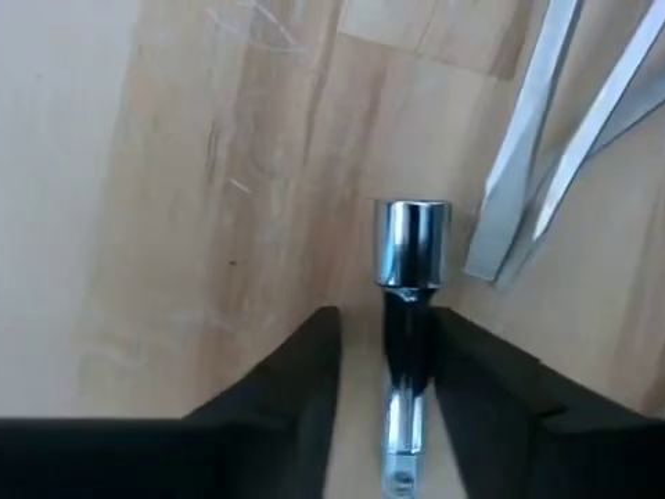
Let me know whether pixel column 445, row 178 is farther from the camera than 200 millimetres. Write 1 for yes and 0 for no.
0
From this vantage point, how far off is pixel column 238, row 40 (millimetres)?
100 millimetres
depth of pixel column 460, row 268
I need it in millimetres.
111 millimetres
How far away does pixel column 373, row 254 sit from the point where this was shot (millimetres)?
101 millimetres
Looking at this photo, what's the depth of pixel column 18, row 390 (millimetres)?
115 millimetres
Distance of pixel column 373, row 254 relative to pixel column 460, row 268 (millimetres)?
25 millimetres
